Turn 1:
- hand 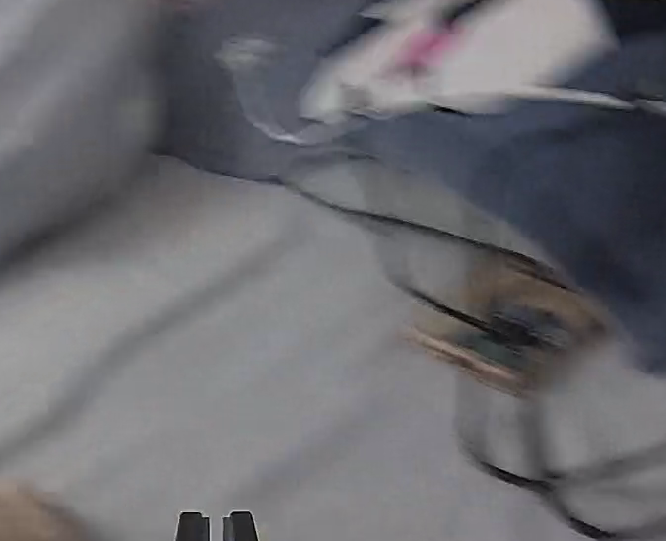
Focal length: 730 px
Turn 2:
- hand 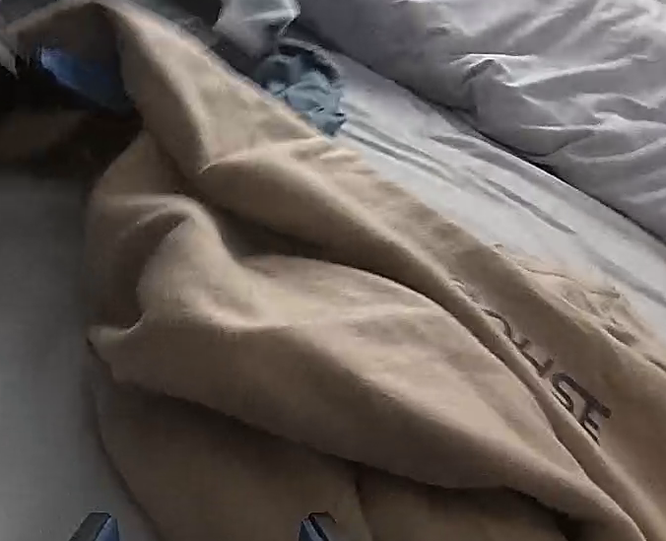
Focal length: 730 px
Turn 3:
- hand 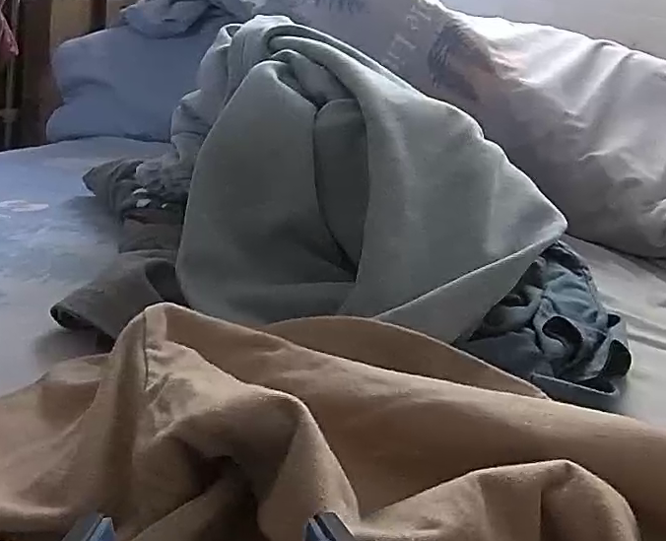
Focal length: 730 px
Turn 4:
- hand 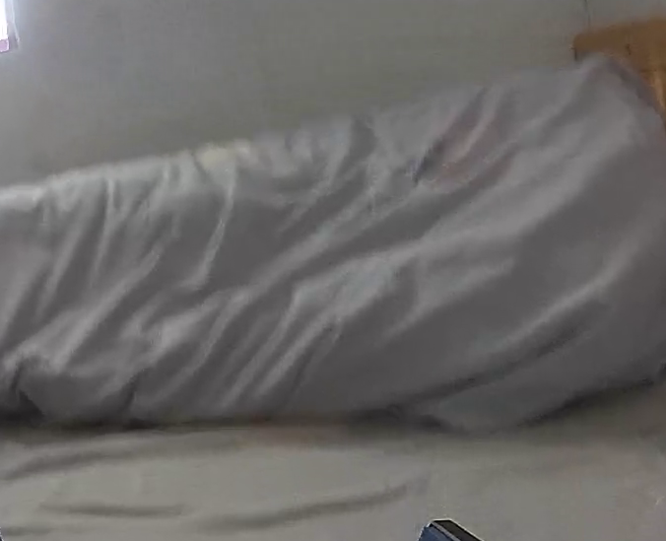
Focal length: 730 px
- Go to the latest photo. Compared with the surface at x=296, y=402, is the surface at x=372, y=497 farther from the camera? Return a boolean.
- false
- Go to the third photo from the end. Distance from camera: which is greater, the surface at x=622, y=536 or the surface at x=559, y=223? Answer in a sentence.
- Of the two, the surface at x=622, y=536 and the surface at x=559, y=223, the farther is the surface at x=559, y=223.
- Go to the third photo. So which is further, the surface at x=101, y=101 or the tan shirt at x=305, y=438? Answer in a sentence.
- As for the surface at x=101, y=101 and the tan shirt at x=305, y=438, the farther away is the surface at x=101, y=101.
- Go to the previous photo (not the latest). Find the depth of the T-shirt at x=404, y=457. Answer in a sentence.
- The camera's distance to the T-shirt at x=404, y=457 comes out to 24.8 cm.
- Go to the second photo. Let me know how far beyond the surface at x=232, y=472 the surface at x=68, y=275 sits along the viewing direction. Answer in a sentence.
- Relative to the camera, the surface at x=68, y=275 is deeper than the surface at x=232, y=472 by 9.2 cm.
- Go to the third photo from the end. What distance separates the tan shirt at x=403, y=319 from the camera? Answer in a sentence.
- From the lens, the tan shirt at x=403, y=319 is about 18.5 cm away.
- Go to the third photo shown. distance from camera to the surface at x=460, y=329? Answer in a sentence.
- The surface at x=460, y=329 is at a depth of 36.9 cm.
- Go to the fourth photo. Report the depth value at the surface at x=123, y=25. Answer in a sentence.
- In camera coordinates, the surface at x=123, y=25 has a depth of 126.4 cm.
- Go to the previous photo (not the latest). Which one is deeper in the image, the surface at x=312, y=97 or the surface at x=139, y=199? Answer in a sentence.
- Seen from the camera, of the surface at x=139, y=199 and the surface at x=312, y=97 the further one is the surface at x=139, y=199.
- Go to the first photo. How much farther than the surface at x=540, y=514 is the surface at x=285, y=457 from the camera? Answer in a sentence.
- The depth of the surface at x=285, y=457 exceeds that of the surface at x=540, y=514 by 5.5 cm.
